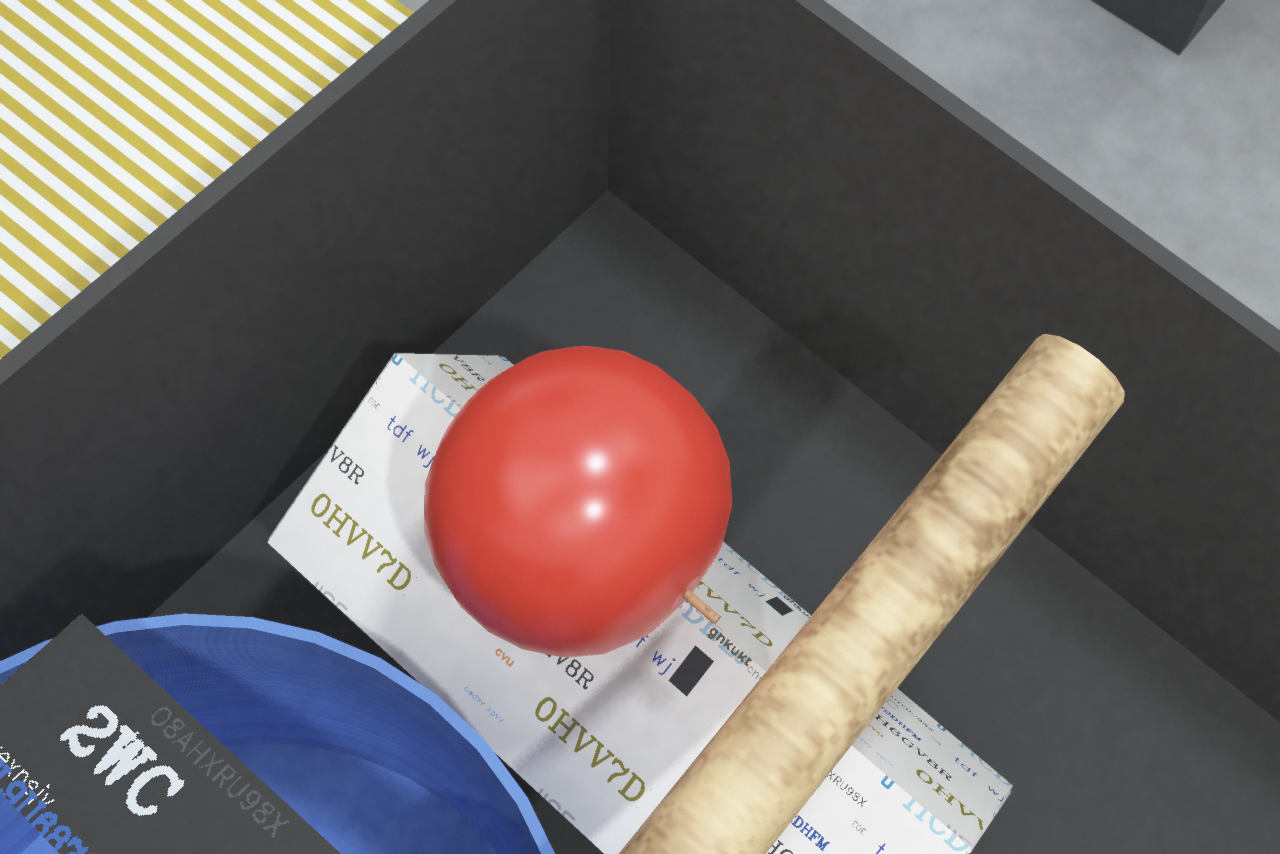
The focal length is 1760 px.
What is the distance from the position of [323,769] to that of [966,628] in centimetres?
21.0

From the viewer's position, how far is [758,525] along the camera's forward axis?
586 millimetres

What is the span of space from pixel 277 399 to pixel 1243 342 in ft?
0.918

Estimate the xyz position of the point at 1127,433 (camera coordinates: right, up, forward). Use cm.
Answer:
(14.0, -0.2, 50.4)

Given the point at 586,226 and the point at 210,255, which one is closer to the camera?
the point at 210,255

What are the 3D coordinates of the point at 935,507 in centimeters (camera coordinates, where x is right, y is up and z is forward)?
(6.6, -1.8, 39.5)

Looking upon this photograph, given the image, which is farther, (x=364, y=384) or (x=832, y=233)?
(x=364, y=384)

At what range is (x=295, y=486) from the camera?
0.587 metres

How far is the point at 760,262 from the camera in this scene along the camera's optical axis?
0.592 metres

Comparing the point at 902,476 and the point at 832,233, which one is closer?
the point at 832,233

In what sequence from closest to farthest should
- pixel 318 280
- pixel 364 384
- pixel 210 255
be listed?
pixel 210 255 → pixel 318 280 → pixel 364 384

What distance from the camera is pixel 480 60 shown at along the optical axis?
0.498 metres

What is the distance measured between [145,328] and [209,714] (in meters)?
0.127

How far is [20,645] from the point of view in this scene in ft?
1.677

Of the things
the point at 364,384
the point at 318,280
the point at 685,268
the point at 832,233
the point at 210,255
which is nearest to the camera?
the point at 210,255

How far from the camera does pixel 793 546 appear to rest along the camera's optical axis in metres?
0.583

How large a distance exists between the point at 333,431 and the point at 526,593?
196 millimetres

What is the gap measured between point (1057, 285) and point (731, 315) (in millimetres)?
163

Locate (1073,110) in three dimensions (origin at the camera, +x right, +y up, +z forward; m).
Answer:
(0.435, 0.318, 1.768)

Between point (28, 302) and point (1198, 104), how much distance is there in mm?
1423

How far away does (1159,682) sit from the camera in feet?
1.860

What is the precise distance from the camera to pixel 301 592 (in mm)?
572

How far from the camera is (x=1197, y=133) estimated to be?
1.761m
